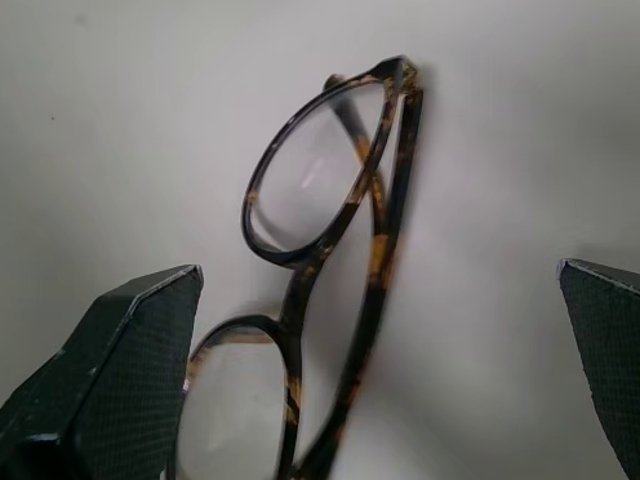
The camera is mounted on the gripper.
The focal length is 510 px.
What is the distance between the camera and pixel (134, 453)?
2.8 inches
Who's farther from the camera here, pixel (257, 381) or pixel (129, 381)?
pixel (257, 381)
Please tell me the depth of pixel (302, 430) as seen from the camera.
4.8 inches
